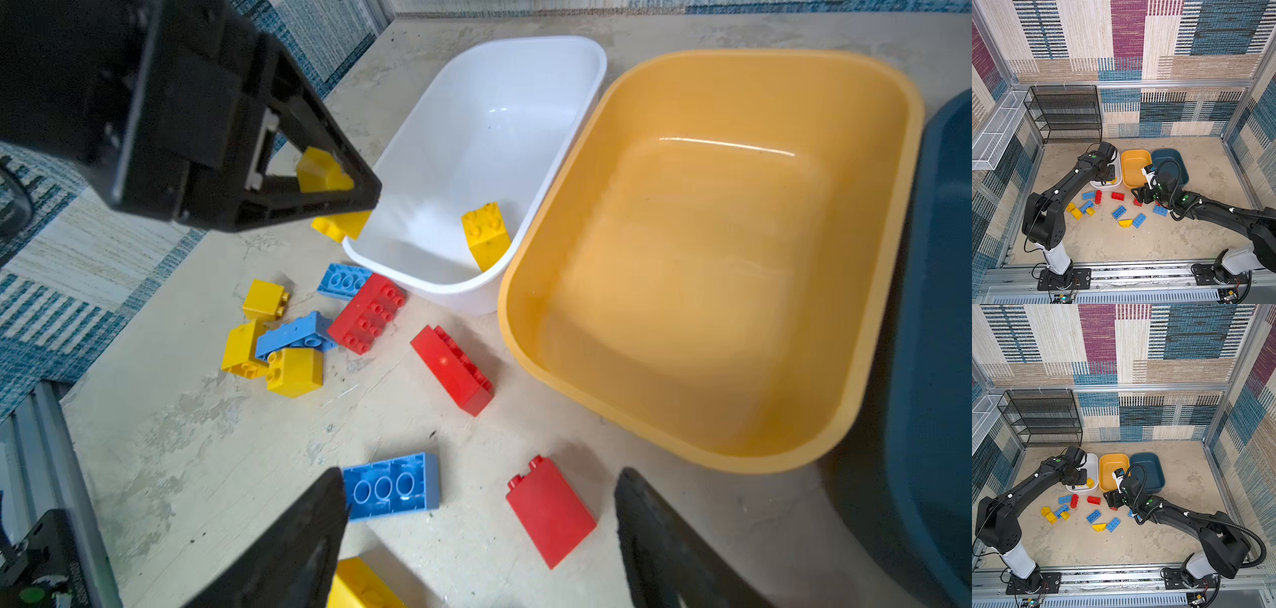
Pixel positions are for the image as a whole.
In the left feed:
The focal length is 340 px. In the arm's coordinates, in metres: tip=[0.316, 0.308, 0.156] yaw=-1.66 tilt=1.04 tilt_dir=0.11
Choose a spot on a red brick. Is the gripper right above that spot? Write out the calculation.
Red brick: at (550, 510)
Spot straight below the gripper: (545, 511)
Offset right in the picture ≈ 0.003 m
Offset up in the picture ≈ 0.000 m
Picture right, in the arm's axes = (cos(yaw), sin(yaw)) = (cos(-1.66), sin(-1.66)) = (-0.089, -0.996)
Picture up, in the arm's axes = (-sin(yaw), cos(yaw)) = (0.996, -0.089)
Move = offset right × picture right + offset up × picture up = 0.003 × (-0.089, -0.996) + 0.000 × (0.996, -0.089) = (0.000, -0.003) m
Target = tip + move = (0.316, 0.308) + (0.000, -0.003) = (0.316, 0.305) m
Distance to move = √(0.000² + (-0.003)²) = 0.003 m
Lined up (within 0.02 m)? 0.003 < 0.02, so yes
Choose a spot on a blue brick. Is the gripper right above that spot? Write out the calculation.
Blue brick: at (390, 485)
Spot straight below the gripper: (545, 511)
Offset right in the picture ≈ -0.108 m
Offset up in the picture ≈ 0.014 m
Picture right, in the arm's axes = (cos(yaw), sin(yaw)) = (cos(-1.66), sin(-1.66)) = (-0.089, -0.996)
Picture up, in the arm's axes = (-sin(yaw), cos(yaw)) = (0.996, -0.089)
Move = offset right × picture right + offset up × picture up = -0.108 × (-0.089, -0.996) + 0.014 × (0.996, -0.089) = (0.024, 0.106) m
Target = tip + move = (0.316, 0.308) + (0.024, 0.106) = (0.340, 0.414) m
Distance to move = √(0.024² + 0.106²) = 0.109 m
Lined up (within 0.02 m)? 0.109 ≥ 0.02, so no
